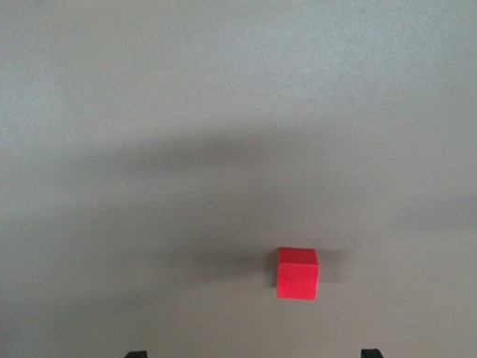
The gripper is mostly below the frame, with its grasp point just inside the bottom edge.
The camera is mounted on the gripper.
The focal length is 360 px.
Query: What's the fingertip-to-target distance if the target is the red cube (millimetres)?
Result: 156
